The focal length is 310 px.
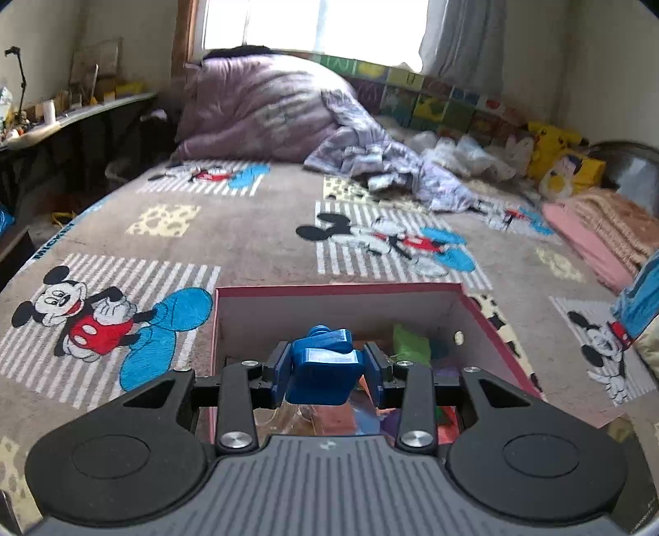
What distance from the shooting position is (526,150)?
1337 millimetres

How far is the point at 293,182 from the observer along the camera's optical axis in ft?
2.70

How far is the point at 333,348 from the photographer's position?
0.453ft

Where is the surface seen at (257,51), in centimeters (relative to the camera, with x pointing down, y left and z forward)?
(-92.0, 28.6, 100.7)

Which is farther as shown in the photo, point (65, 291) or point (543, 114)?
point (543, 114)

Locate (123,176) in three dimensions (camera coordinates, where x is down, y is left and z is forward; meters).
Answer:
(-0.478, 0.989, 1.213)

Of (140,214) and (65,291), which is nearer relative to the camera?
(65,291)

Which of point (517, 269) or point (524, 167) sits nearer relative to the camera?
point (517, 269)

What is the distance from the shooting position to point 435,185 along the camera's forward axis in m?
0.92

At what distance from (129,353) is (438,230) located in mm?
674

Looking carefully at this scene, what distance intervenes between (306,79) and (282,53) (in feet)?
0.93

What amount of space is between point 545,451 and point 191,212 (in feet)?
2.28

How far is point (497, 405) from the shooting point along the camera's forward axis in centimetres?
7.4

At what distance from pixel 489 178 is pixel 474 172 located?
10.8 centimetres

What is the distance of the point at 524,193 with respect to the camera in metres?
1.18

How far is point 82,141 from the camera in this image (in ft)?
4.29

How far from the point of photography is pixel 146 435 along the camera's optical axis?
0.06m

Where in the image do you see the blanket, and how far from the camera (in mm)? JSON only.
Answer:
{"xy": [247, 248], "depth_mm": 538}

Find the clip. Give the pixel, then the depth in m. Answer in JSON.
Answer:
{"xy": [323, 365], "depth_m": 0.129}
